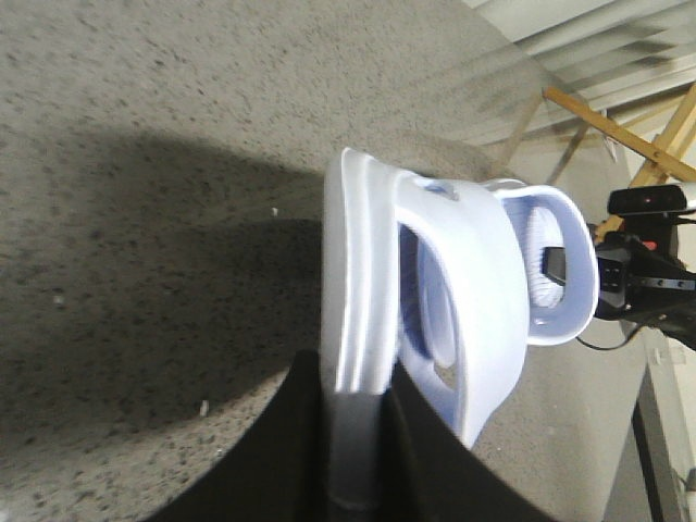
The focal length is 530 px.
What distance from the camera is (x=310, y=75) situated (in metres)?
0.313

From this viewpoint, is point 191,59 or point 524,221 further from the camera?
point 524,221

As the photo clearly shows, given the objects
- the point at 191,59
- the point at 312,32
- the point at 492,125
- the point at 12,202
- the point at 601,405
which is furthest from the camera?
the point at 601,405

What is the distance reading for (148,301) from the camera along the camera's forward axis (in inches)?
7.69

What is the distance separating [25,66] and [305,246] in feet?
0.474

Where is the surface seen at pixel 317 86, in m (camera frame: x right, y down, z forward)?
(-0.019, -0.090, 0.316)

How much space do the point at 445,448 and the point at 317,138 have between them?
9.68 inches

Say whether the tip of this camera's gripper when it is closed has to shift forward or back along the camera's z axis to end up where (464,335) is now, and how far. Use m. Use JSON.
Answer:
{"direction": "forward", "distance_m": 0.019}

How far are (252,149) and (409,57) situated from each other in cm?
23.2

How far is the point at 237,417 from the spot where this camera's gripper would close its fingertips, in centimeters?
11.9

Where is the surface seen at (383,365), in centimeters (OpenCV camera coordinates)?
(0.6, 2.3, 9.9)

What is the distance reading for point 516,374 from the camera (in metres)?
0.166

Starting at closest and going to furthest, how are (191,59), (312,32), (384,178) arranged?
(384,178), (191,59), (312,32)

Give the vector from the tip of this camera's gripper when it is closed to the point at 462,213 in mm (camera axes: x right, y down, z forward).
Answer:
(32, -40, 33)

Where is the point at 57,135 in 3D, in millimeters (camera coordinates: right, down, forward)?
(-96, -34, 179)

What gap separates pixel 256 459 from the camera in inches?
2.86

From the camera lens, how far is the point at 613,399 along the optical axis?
88.9 cm

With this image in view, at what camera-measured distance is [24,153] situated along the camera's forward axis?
0.554ft

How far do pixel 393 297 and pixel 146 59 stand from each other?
163mm

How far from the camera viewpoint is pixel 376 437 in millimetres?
95

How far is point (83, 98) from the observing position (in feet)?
0.621

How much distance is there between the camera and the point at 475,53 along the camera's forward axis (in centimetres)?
59.9

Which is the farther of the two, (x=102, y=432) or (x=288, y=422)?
(x=102, y=432)

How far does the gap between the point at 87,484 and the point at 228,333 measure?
0.075 metres

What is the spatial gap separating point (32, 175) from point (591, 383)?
0.785 m

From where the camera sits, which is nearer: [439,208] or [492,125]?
[439,208]

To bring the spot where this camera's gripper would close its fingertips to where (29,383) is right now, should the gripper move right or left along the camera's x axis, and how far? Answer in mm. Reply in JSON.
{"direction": "left", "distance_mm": 92}
